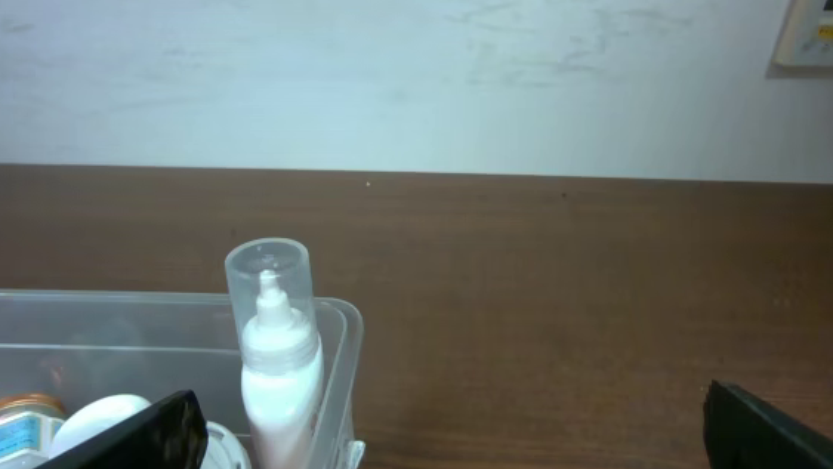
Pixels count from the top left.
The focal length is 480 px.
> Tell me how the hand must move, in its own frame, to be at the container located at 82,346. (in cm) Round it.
Left: 19 cm, down: 8 cm, forward: 13 cm.
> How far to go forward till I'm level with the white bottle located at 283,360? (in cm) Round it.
8 cm.
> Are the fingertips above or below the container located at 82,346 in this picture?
Below.
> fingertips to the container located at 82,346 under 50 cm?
Yes.
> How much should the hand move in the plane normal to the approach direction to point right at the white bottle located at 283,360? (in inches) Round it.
Left: 2 in, down: 2 in.
